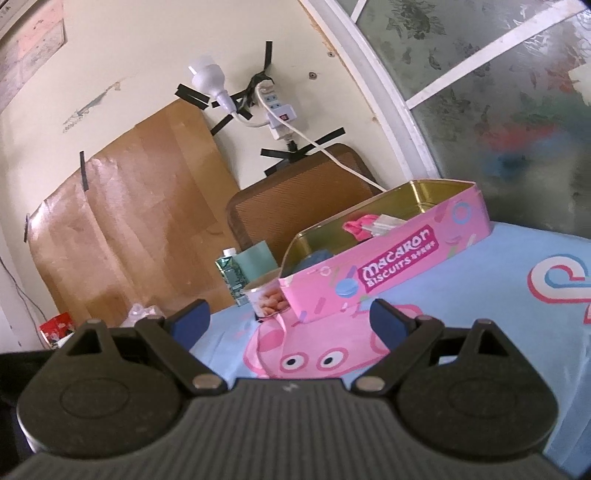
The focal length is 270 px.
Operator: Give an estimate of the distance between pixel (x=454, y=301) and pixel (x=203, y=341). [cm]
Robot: 40.9 cm.
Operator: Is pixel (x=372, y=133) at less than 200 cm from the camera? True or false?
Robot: True.
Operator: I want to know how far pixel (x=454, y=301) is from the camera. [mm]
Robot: 228 mm.
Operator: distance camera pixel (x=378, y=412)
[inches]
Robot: 1.8 in.
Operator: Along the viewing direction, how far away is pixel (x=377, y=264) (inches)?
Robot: 12.5 in.
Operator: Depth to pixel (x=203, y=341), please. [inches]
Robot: 17.9 in.
